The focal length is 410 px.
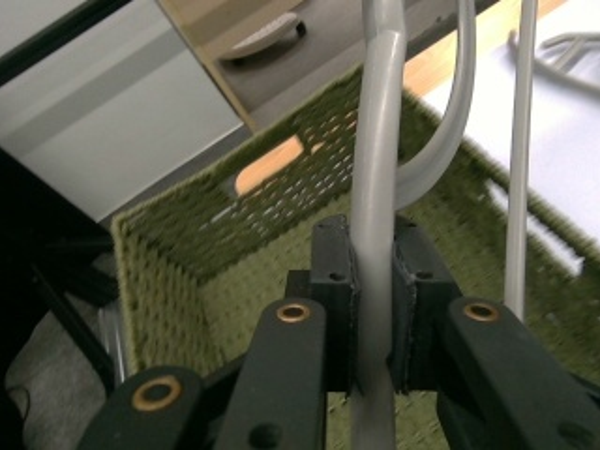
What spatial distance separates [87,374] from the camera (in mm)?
1161

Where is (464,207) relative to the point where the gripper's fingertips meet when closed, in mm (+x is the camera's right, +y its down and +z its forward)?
(115, -22, 205)

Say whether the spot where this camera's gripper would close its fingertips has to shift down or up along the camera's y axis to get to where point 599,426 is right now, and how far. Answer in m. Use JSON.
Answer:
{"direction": "down", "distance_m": 0.017}

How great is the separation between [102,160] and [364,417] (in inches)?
56.73

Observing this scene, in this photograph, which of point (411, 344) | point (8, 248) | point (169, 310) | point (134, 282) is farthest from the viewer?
point (8, 248)

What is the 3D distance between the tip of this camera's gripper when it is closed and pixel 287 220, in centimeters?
29.8

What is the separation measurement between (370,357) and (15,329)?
141.0 cm

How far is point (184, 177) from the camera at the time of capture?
152.3 cm

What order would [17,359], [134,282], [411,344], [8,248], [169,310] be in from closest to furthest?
[411,344] → [134,282] → [169,310] → [8,248] → [17,359]

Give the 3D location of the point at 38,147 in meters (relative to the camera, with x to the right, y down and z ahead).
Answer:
(-0.769, -0.230, 1.238)

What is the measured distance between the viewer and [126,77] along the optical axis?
124.5 cm

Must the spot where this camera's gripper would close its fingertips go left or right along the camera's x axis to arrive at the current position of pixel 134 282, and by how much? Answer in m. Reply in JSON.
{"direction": "left", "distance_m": 0.140}

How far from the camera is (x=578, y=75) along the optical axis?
1.257ft

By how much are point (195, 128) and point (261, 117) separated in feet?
0.952

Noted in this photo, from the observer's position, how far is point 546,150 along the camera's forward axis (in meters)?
0.352

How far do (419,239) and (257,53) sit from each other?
1998 mm

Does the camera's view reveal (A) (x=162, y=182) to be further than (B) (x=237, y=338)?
Yes

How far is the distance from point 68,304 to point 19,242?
0.203 meters

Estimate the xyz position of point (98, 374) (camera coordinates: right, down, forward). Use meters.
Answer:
(-0.543, 0.403, 1.127)

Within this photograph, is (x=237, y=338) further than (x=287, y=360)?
Yes

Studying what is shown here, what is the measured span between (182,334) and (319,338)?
295 millimetres

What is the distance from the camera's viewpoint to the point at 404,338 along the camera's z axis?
3.16 inches

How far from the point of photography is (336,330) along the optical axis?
0.079 meters

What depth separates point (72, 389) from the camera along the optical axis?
1.153 metres

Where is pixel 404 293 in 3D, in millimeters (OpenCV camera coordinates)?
(21, 14, 81)

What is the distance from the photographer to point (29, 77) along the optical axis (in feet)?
3.717
